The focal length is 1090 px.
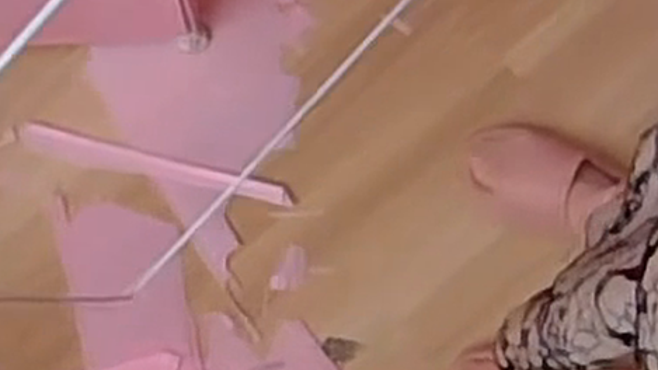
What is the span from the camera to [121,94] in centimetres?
128.9

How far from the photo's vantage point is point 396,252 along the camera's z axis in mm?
1268

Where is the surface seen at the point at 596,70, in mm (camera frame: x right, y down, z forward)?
(321, -136, 1334)

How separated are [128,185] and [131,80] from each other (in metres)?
0.125

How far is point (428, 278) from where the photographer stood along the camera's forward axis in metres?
1.264

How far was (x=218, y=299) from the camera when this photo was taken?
4.054ft

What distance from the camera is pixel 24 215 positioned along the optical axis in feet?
4.204

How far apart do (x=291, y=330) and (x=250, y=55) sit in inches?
13.31

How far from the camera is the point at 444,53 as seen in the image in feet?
4.320

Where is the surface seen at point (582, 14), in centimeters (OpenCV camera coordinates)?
(30.8, -20.6, 135.3)

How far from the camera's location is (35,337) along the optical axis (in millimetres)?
1219

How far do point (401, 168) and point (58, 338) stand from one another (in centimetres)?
43.9

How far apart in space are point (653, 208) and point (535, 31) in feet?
2.423

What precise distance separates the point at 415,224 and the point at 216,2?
35.4 cm

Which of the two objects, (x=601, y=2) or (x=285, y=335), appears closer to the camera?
(x=285, y=335)

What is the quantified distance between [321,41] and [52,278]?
433 mm

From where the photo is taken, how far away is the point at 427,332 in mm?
1244

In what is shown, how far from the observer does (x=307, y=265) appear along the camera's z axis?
1256mm

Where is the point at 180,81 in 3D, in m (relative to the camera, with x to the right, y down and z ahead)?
(-0.177, -0.122, 1.304)
